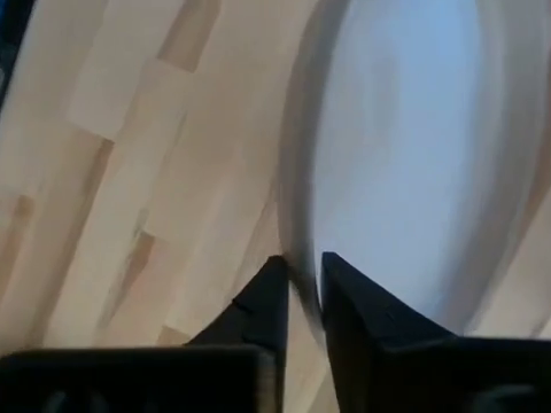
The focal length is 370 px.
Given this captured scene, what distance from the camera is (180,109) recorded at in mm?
279

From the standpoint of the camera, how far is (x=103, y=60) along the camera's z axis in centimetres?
27.8

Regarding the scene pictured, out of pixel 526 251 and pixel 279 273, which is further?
pixel 526 251

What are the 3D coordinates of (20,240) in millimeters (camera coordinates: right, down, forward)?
(-207, 27, 295)

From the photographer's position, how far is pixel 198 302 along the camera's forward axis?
0.958 ft

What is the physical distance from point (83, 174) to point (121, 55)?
9.6 centimetres

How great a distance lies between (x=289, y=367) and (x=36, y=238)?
0.227m

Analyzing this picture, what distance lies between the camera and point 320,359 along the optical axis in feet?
0.956

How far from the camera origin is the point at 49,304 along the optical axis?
0.299m

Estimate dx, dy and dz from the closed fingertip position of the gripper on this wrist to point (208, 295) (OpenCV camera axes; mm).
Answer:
(-61, 51, 182)

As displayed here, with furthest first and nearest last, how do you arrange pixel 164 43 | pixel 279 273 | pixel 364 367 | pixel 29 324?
pixel 29 324
pixel 164 43
pixel 279 273
pixel 364 367

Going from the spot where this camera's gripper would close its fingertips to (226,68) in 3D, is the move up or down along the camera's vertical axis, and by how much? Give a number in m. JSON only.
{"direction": "up", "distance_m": 0.121}

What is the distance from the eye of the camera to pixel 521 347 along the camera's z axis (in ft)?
0.124

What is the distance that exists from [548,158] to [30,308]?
0.414 meters

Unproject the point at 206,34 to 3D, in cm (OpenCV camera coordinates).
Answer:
(-5.1, -12.6, 27.3)

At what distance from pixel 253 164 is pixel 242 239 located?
57 millimetres

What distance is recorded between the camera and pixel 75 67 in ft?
0.917

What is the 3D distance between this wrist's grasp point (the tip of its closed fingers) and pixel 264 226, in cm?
17.5

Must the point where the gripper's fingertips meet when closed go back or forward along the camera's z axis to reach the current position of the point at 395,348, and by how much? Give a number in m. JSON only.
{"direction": "back", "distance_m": 0.051}

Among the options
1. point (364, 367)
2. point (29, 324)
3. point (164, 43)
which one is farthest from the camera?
point (29, 324)

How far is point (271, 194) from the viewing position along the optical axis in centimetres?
28.1

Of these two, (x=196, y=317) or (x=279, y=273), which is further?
(x=196, y=317)

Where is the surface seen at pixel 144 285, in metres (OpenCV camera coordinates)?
(-0.104, 0.062, 0.293)

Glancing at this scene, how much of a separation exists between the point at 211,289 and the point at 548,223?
25.4 cm

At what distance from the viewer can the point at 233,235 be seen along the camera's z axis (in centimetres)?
28.6
